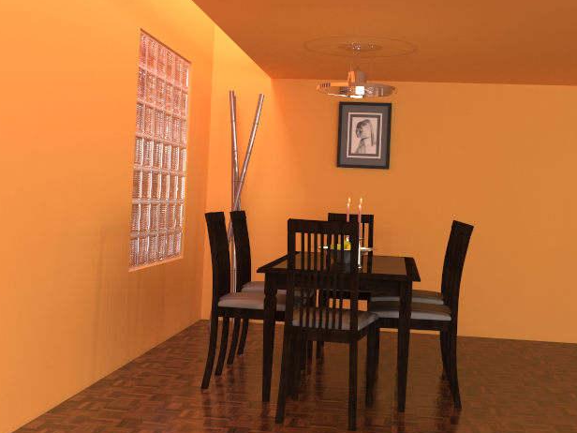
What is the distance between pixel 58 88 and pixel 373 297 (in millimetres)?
1909

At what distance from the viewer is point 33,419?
319 centimetres

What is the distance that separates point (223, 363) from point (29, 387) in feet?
3.81

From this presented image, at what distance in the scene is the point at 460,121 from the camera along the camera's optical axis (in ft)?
18.5

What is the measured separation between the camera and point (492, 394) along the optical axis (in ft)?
13.0

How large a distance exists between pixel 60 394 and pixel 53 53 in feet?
4.51

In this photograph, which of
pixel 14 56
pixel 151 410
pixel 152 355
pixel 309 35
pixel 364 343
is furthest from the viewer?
pixel 364 343

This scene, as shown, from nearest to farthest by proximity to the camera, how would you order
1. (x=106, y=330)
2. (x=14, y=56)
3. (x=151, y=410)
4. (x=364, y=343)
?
(x=14, y=56)
(x=151, y=410)
(x=106, y=330)
(x=364, y=343)

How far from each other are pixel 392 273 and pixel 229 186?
2.45 metres

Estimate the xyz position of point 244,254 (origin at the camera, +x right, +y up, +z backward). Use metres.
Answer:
(-0.24, -0.21, -4.54)

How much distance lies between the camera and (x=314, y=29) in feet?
13.3

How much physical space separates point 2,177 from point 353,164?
3242 mm

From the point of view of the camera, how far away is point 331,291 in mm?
4686

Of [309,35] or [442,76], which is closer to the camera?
[309,35]

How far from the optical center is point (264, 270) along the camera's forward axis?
11.7 ft

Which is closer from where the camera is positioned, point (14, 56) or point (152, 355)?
point (14, 56)

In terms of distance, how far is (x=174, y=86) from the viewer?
4932mm

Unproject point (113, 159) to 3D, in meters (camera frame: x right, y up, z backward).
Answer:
(-0.83, 0.27, -3.91)

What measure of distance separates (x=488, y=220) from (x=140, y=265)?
2.46 metres

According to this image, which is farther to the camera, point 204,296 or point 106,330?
point 204,296

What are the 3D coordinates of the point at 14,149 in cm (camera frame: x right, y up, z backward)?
(-96, 23, -289)

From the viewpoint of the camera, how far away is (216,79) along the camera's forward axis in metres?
5.85

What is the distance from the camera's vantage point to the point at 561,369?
15.2 ft
